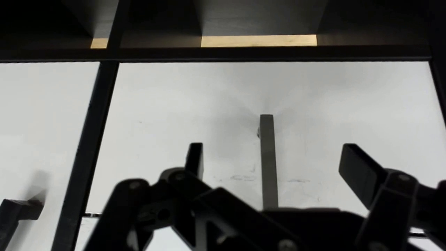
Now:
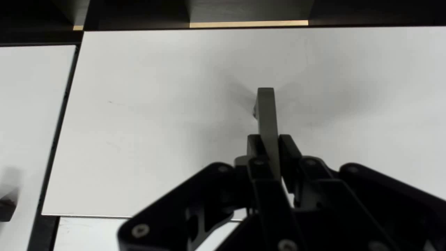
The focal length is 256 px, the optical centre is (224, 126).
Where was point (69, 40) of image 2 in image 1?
[95, 57]
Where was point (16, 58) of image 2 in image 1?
[47, 72]
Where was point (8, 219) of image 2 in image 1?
[36, 218]
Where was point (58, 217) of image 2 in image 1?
[81, 217]
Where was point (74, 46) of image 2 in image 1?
[98, 63]
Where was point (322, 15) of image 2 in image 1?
[329, 30]
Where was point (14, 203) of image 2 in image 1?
[42, 203]
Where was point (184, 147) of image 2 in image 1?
hidden
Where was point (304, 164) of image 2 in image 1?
on the gripper
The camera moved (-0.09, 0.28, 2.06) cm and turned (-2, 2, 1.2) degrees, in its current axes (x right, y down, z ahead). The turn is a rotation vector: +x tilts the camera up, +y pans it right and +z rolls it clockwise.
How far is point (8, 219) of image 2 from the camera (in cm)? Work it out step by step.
In image 1: (36, 218)
Lens distortion: small
Corrected for the turn = (36, 218) rotated by (2, -2, -1.2) degrees = (26, 214)
Shift in x = 26 − 8 = 18 px
Pixels from centre = 26 − 224 = -198 px
Depth = (focal length × move right − pixels from centre × move ahead) ÷ shift = (256 × (-0.09) − (-198) × 2.06) ÷ 18 = (-23.04 − (-407.88)) ÷ 18 = 384.84 ÷ 18 = 21.4 cm
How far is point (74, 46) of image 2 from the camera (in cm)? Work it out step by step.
In image 1: (98, 63)
Lens distortion: small
Corrected for the turn = (98, 63) rotated by (2, -2, -1.2) degrees = (84, 55)
Shift in x = 84 − 74 = 10 px
Pixels from centre = 84 − 224 = -140 px
Depth = (focal length × move right − pixels from centre × move ahead) ÷ shift = (256 × (-0.09) − (-140) × 2.06) ÷ 10 = (-23.04 − (-288.4)) ÷ 10 = 265.36 ÷ 10 = 26.5 cm
